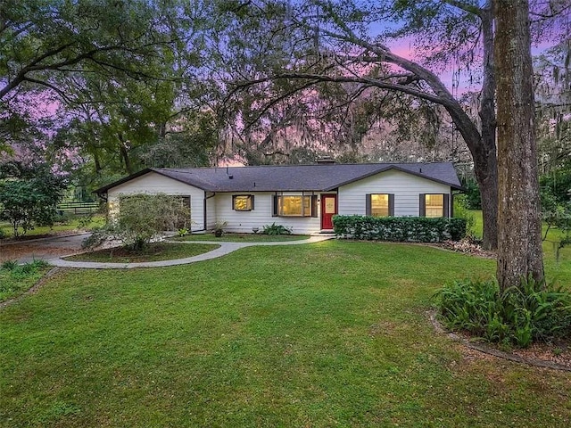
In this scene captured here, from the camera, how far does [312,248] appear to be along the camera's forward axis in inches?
435

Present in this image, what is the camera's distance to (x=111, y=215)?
34.2 ft

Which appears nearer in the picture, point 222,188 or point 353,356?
point 353,356

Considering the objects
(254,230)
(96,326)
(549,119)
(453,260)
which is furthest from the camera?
(254,230)

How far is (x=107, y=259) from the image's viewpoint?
9.62m

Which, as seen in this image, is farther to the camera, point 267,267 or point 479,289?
point 267,267

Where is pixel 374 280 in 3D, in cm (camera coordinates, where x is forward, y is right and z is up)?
(705, 179, -134)

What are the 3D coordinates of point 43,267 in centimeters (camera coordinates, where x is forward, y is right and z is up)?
(832, -577, -129)

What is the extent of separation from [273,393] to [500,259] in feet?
11.7

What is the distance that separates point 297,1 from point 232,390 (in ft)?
26.9

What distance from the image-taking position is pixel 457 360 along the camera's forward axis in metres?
3.69

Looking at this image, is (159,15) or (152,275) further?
(159,15)

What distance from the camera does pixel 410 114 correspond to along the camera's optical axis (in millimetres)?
11727

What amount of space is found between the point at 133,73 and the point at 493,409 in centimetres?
1188

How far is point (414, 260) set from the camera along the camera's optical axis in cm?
909

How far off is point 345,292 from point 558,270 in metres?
5.25

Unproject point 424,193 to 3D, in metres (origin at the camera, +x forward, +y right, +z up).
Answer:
(13.48, 5.36, 0.77)

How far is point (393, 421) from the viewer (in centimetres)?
271

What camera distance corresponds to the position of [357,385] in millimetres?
3205

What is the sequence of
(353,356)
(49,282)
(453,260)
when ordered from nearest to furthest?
(353,356)
(49,282)
(453,260)

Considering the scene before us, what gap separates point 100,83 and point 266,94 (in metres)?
7.65

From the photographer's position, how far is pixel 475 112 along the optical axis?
10688 millimetres

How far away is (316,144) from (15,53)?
9890 millimetres
